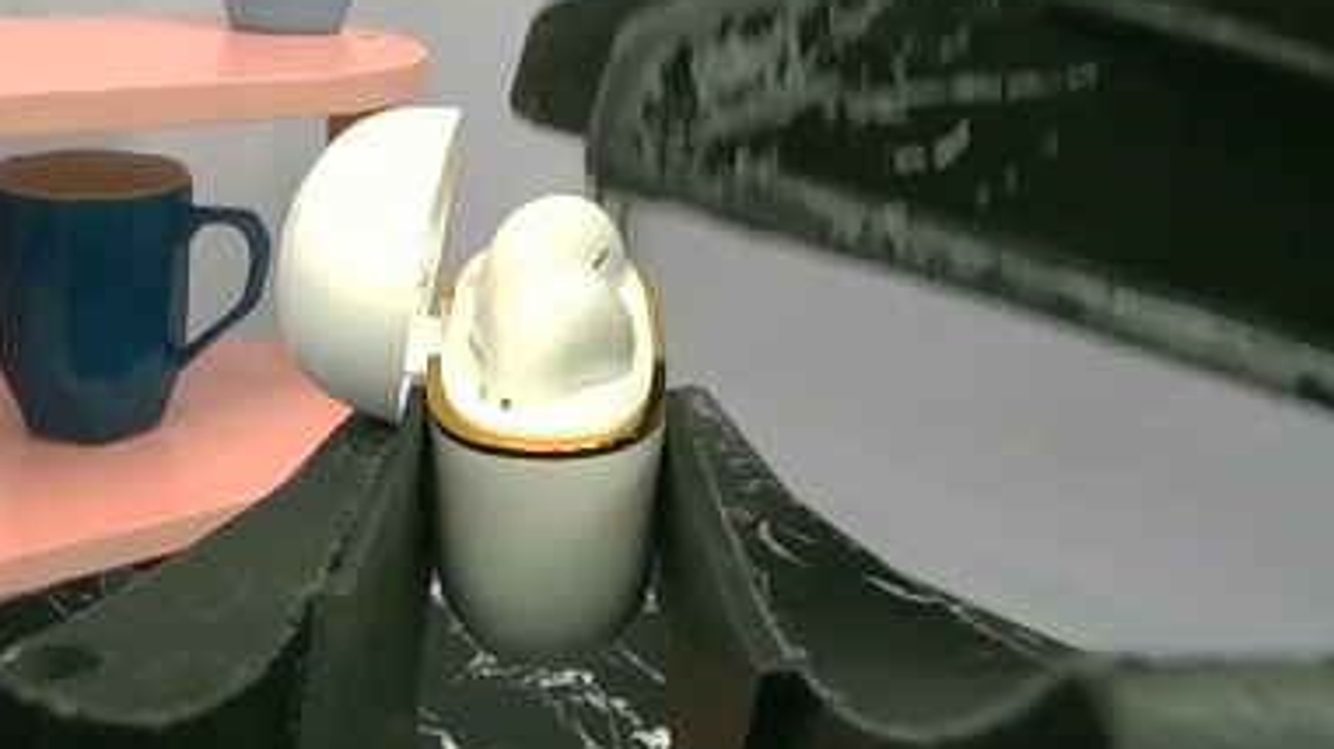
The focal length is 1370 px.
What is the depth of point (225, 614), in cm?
8.3
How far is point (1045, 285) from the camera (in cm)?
10.7
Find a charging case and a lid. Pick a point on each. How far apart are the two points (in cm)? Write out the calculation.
Charging case: at (547, 484), depth ≈ 11.9 cm
Lid: at (362, 239), depth ≈ 12.2 cm
Gap in the image plane ≈ 2.7 cm
Depth gap = 12.2 - 11.9 = 0.3 cm
Straight-line distance = sqrt(gap in the image plane^2 + depth gap^2) = sqrt(2.7^2 + 0.3^2) = 2.7 cm
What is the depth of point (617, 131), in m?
0.102
